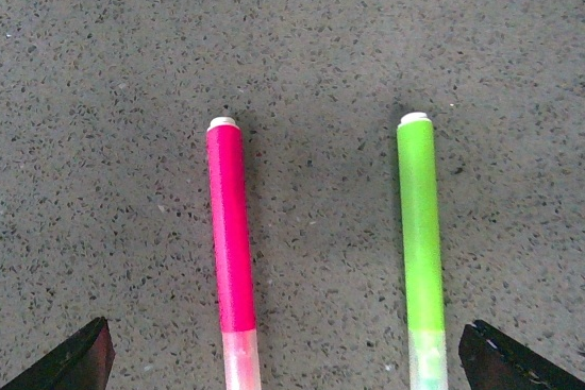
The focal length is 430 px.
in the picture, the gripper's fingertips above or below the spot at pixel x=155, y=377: Above.
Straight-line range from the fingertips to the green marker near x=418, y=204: 10.7cm.
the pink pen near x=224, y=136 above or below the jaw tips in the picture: Above.
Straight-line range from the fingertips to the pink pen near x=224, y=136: 10.9cm.
